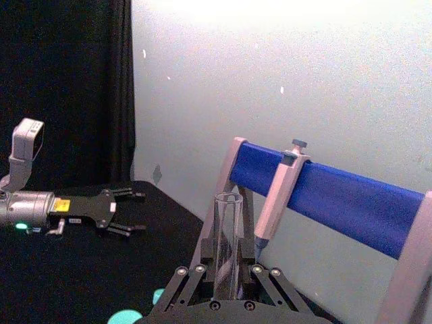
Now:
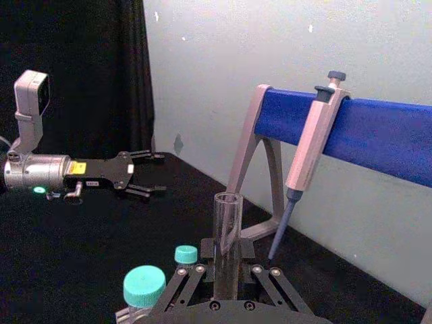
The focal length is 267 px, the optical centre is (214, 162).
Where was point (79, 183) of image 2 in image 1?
[62, 220]
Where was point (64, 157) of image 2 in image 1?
[49, 195]
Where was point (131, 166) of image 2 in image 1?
[113, 204]
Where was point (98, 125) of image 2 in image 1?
[78, 152]
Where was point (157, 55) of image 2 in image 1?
[142, 89]
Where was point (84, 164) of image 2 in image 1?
[68, 201]
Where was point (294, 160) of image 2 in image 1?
[263, 211]
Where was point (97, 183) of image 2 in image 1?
[79, 221]
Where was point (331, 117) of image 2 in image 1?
[294, 177]
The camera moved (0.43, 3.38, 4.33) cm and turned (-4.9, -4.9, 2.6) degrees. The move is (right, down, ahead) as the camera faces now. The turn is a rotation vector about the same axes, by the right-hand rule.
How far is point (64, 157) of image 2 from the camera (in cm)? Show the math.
Same point in image 1: (49, 195)
Lens distortion: small
Corrected for the turn = (49, 195) rotated by (4.9, 4.9, -2.6) degrees = (81, 178)
Shift in y = 178 - 157 = 21 px
Pixels from centre = 178 - 162 = 16 px
Depth = (focal length · move down - pixels from centre · move ahead) / shift = (267 · 3.38 - 16 · 4.33) / 21 = (902.46 - 69.28) / 21 = 833.18 / 21 = 39.7 cm
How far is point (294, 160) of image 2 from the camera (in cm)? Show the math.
Same point in image 1: (263, 211)
Lens distortion: small
Corrected for the turn = (263, 211) rotated by (4.9, 4.9, -2.6) degrees = (288, 186)
Shift in y = 186 - 160 = 26 px
Pixels from centre = 186 - 162 = 24 px
Depth = (focal length · move down - pixels from centre · move ahead) / shift = (267 · 3.38 - 24 · 4.33) / 26 = (902.46 - 103.92) / 26 = 798.54 / 26 = 30.7 cm
